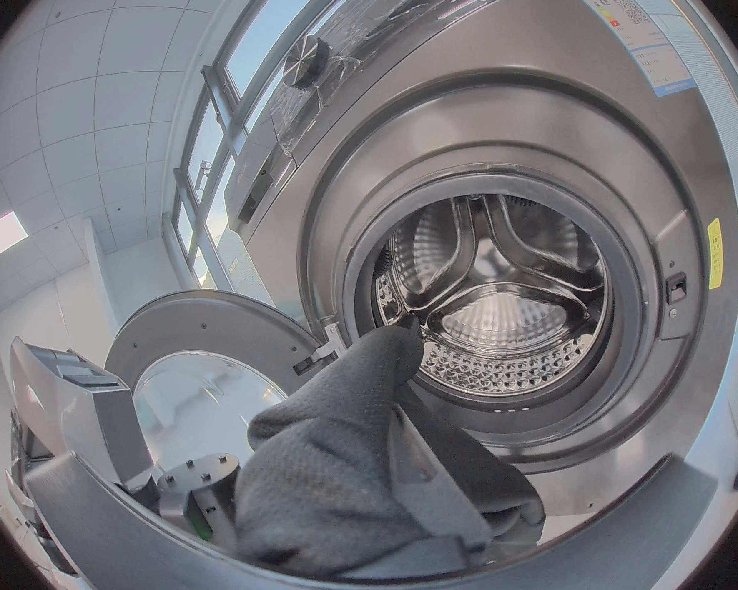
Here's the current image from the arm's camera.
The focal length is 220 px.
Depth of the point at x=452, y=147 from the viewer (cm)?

14 cm

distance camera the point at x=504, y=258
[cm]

40 cm

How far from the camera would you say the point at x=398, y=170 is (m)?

0.17 m

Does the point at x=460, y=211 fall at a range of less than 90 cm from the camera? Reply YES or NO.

YES

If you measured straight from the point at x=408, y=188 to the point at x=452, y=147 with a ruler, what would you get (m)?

0.05 m

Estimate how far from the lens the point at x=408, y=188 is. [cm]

17 cm

